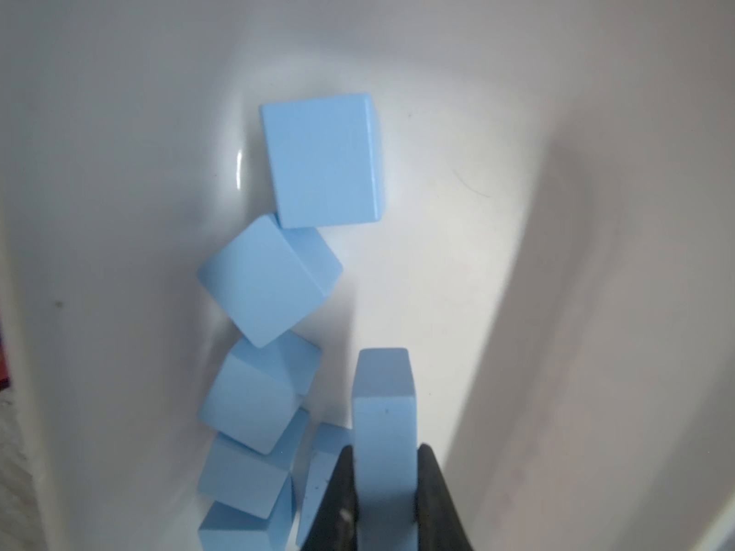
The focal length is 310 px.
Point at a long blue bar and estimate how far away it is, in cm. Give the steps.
Pixel: (384, 414)
Opposite edges: (353, 450), (417, 449)
Size in pixels = sqrt((417 - 353)**2 + (450 - 449)**2) = 64 px
Real size ~ 1.4 cm
Depth = focal length * real size / size in pixels = 310 * 1.4 / 64 = 6.8 cm
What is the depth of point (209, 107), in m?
0.102
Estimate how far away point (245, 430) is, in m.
0.111
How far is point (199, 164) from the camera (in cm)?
10.2
